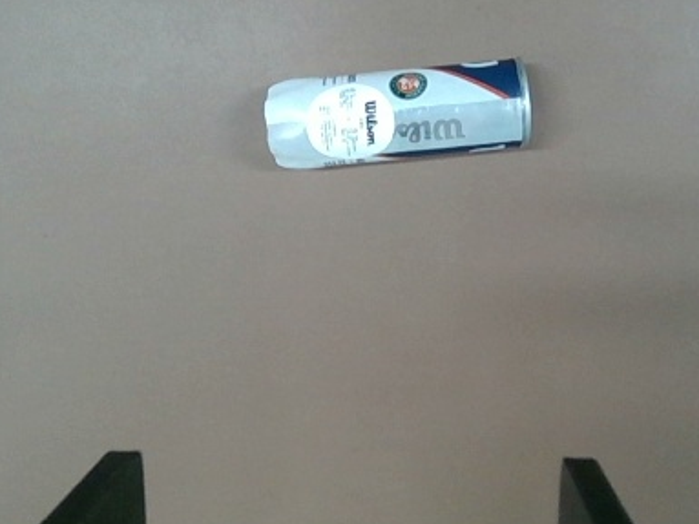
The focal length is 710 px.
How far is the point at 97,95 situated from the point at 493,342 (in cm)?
42.8

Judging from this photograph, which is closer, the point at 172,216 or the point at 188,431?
the point at 172,216

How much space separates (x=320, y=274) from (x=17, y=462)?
1.198 ft

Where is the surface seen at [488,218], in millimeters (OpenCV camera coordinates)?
(127, -40, 640)

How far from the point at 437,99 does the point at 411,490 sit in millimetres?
386

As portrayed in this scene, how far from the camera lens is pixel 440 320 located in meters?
0.67

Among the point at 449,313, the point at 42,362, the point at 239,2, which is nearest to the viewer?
the point at 239,2

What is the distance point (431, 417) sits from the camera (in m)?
0.69

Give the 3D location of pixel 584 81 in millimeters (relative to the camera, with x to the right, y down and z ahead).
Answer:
(208, -160, 606)

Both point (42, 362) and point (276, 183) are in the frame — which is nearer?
point (276, 183)

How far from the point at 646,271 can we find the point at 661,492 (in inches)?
8.85

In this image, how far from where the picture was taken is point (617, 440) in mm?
676

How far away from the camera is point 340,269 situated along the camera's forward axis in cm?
66.3

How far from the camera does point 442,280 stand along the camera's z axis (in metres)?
0.66

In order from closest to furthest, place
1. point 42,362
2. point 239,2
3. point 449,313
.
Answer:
point 239,2 < point 449,313 < point 42,362

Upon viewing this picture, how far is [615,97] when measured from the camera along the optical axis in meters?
0.61

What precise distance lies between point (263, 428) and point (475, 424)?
20.6 centimetres

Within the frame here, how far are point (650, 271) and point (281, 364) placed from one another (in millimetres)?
357

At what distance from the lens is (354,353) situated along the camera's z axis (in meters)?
0.68

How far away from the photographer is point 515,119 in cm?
55.0

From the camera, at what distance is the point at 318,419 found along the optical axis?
697mm

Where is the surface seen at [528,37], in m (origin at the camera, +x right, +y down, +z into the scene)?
(0.157, -0.197, 0.602)
